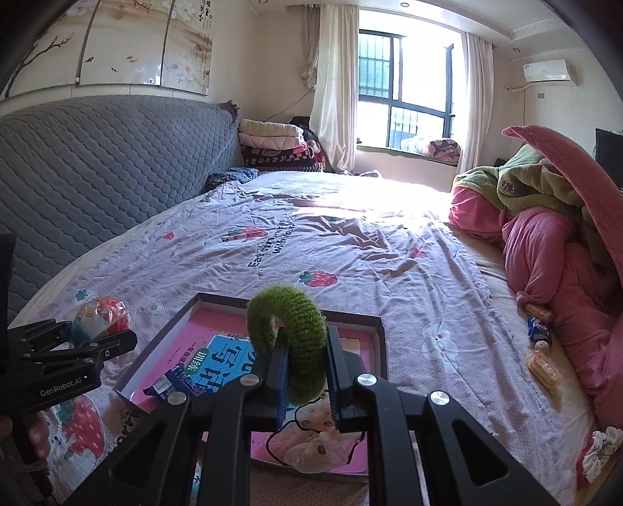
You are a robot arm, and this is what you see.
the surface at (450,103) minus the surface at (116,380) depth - 2.129 m
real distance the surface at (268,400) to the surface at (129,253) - 0.671 m
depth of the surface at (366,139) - 2.871 m
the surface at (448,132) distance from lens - 2.621 m
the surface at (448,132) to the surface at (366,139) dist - 1.297 m
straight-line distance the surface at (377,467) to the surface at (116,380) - 0.367 m
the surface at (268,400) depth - 0.070 m
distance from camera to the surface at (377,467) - 0.042 m
